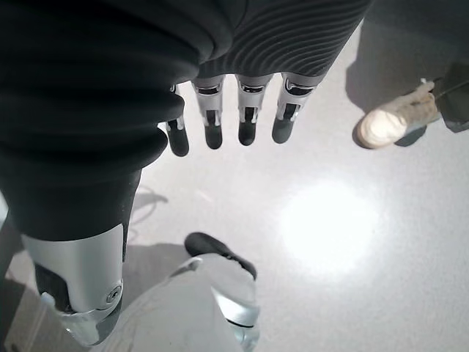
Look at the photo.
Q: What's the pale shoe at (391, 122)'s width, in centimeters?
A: I'd estimate 9.0 centimeters.
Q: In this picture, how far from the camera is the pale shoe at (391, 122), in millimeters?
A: Close to 531 millimeters.
